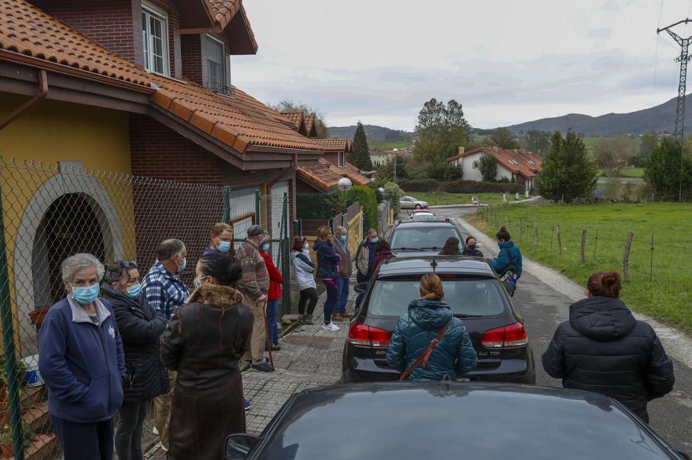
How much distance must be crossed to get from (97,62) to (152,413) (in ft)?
14.2

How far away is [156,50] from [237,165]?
3.82 m

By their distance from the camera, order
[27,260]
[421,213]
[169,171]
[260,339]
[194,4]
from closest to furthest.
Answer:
1. [27,260]
2. [260,339]
3. [169,171]
4. [194,4]
5. [421,213]

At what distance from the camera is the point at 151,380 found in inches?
165

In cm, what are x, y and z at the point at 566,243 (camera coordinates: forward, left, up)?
(2449, -930, -58)

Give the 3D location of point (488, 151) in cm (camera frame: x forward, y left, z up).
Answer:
(7896, -1943, 1068)

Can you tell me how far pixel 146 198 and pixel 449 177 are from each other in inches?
2804

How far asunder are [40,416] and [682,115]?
63.1 metres

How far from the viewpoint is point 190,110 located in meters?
7.90

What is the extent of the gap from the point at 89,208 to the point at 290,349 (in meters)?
3.37

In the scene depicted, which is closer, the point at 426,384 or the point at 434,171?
the point at 426,384

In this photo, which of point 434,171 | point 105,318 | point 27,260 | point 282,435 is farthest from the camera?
point 434,171

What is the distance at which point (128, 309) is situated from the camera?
3.97m

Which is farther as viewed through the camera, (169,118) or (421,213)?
(421,213)

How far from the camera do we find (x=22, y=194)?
5962 millimetres

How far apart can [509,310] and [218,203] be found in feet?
15.9

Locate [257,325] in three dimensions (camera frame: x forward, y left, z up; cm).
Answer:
(692, 106, -114)

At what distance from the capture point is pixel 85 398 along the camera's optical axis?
134 inches

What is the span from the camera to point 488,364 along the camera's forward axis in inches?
207

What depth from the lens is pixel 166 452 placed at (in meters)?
4.28

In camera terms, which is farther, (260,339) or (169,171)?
(169,171)

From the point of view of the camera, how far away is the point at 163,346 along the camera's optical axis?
11.9 ft

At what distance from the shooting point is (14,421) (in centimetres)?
368
